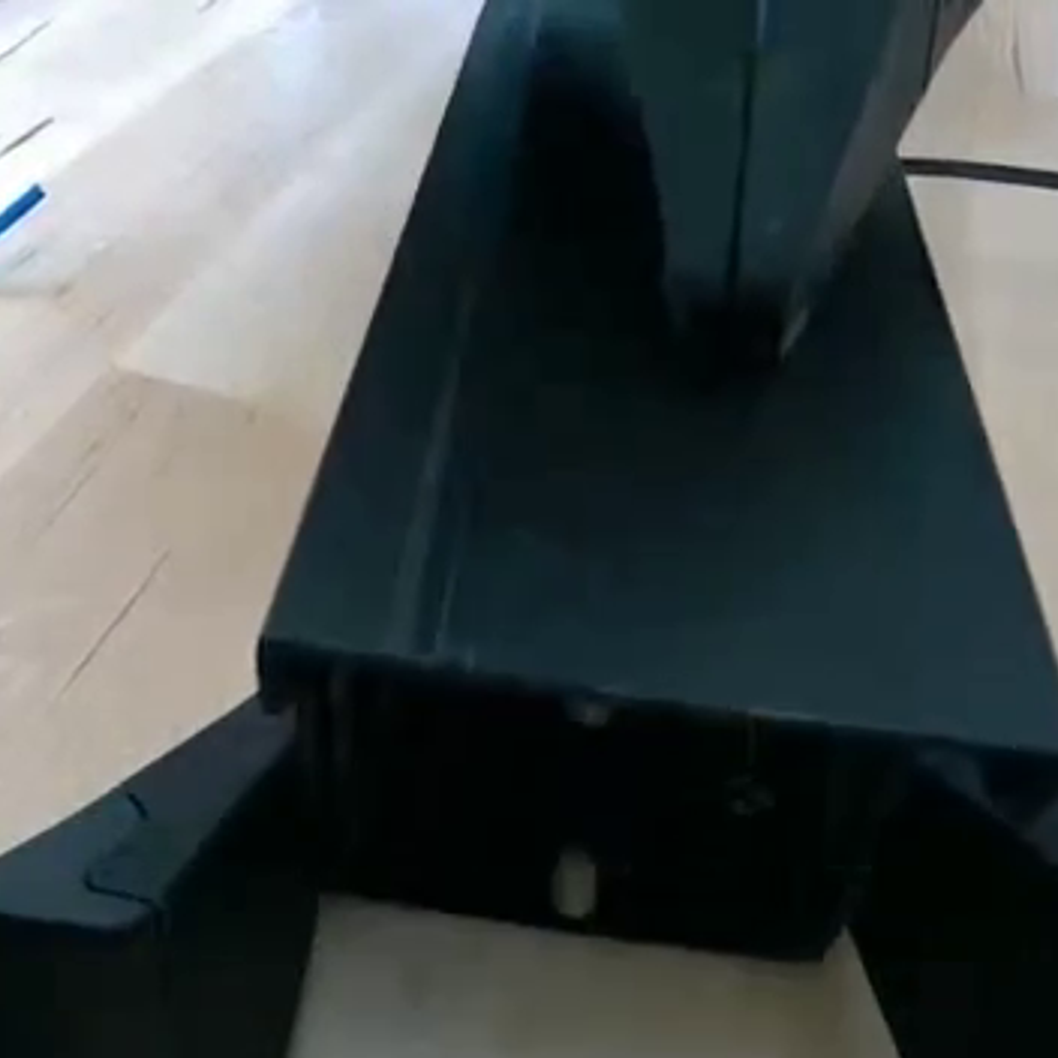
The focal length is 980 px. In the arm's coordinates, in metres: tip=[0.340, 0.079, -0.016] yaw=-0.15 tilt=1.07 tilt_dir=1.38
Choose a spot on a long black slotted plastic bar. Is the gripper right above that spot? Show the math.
Long black slotted plastic bar: at (665, 602)
Where the gripper would land: (585, 721)
Offset right in the picture ≈ 0.001 m
Offset up in the picture ≈ -0.009 m, ignoring height (the point only appears above the landing spot because of the viewpoint)
Picture right, in the arm's axes = (cos(yaw), sin(yaw)) = (cos(-0.15), sin(-0.15)) = (0.989, -0.149)
Picture up, in the arm's axes = (-sin(yaw), cos(yaw)) = (0.149, 0.989)
Move = offset right × picture right + offset up × picture up = 0.001 × (0.989, -0.149) + (-0.009) × (0.149, 0.989) = (0.000, -0.009) m
New position = tip + move = (0.340, 0.079) + (0.000, -0.009) = (0.340, 0.070) m
Length of the move = √(0.000² + (-0.009)²) = 0.009 m
Lined up (within 0.02 m)? 0.009 < 0.02, so yes
